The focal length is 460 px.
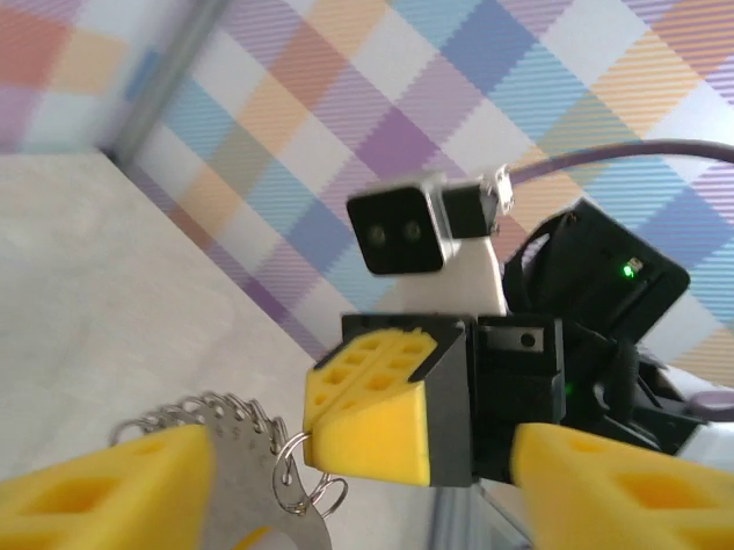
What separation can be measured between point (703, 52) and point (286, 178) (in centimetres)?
55.3

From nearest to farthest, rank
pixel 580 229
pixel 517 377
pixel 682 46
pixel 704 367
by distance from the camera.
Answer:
pixel 517 377, pixel 580 229, pixel 682 46, pixel 704 367

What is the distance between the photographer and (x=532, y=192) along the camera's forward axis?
2.033 ft

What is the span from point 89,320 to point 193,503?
1.466ft

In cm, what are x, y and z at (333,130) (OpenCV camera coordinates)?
(-4.9, -21.1, 66.3)

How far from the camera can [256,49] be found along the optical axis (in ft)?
2.16

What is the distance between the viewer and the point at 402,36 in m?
0.61

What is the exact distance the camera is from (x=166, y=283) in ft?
1.88

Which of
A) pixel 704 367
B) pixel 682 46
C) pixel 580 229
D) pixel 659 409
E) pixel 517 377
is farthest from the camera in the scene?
pixel 704 367

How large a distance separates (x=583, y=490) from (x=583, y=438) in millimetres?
16

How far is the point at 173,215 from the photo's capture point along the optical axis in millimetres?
763

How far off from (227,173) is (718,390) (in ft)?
2.17

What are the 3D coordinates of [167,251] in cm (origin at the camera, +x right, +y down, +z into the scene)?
(-27.5, -3.3, 62.2)

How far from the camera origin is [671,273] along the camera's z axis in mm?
230

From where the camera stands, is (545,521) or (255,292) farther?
(255,292)

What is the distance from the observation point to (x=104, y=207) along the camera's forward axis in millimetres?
597

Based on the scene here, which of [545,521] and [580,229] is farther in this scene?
[580,229]

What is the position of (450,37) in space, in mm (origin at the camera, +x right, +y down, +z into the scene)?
(109, -310, 594)

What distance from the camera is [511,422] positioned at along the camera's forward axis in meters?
0.18

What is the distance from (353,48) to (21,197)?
0.45 metres

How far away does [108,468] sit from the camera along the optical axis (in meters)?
0.07

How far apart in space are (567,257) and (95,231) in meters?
0.54
